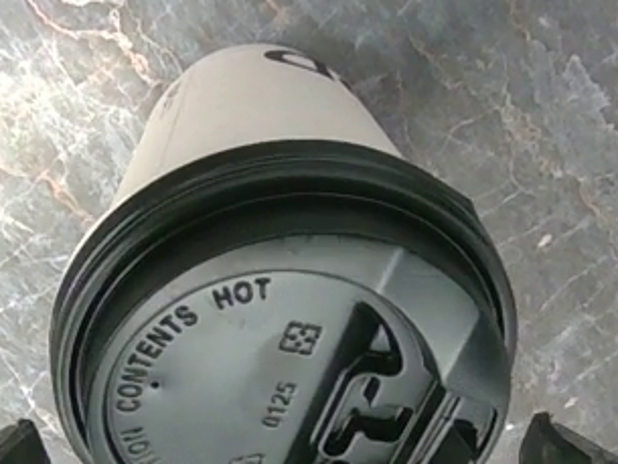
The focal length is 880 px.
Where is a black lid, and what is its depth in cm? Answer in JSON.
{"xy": [286, 331], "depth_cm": 14.8}
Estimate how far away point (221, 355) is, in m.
0.150
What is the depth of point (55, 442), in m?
0.320
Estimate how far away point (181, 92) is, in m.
0.217
